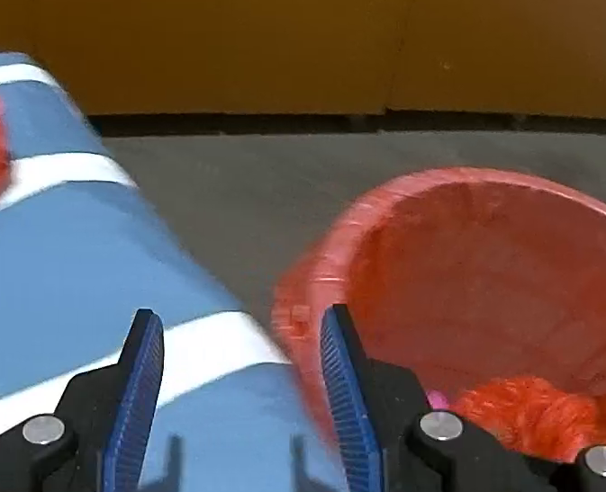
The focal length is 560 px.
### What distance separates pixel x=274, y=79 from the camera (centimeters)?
Approx. 111.2 centimeters.

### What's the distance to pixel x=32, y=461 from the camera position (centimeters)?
Approx. 6.7 centimeters.

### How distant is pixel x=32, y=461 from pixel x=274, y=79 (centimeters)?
Approx. 111.0 centimeters.

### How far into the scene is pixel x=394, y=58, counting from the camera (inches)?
Approx. 45.1 inches.

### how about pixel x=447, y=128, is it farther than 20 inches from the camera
Yes.

